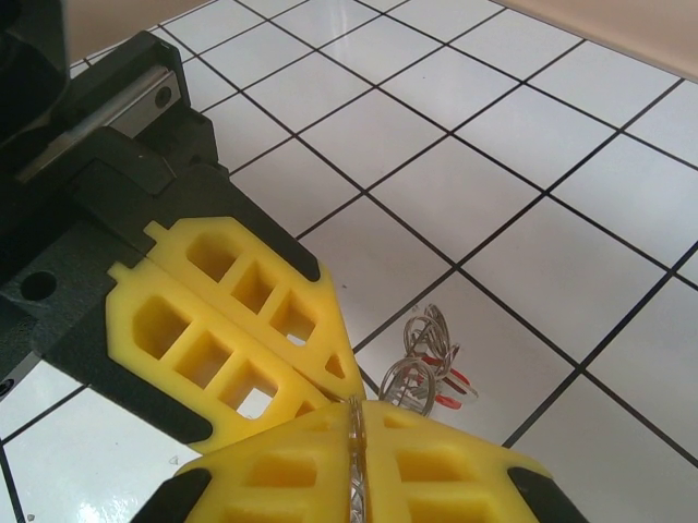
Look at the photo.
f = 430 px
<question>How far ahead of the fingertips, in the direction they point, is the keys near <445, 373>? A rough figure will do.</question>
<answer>Along the gripper's pointing direction, the keys near <445, 373> lie ahead of the fingertips by 14 centimeters.</answer>
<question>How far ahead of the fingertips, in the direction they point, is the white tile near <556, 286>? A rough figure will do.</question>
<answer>Along the gripper's pointing direction, the white tile near <556, 286> lies ahead of the fingertips by 18 centimeters.</answer>
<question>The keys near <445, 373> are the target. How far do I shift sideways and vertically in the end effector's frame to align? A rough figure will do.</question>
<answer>In the gripper's own frame, pointing the fingers straight at the keys near <445, 373> calls for a shift of 6 centimeters right and 10 centimeters down.</answer>
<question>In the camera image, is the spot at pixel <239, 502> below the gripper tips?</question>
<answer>Yes.</answer>
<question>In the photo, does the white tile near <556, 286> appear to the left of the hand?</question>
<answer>no</answer>
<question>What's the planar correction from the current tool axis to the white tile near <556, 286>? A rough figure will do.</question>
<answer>Aligning the claw with the white tile near <556, 286> in the end effector's frame takes 14 centimeters right and 7 centimeters down.</answer>
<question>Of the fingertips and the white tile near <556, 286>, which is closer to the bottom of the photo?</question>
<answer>The fingertips are closer to the bottom edge than the white tile near <556, 286>.</answer>
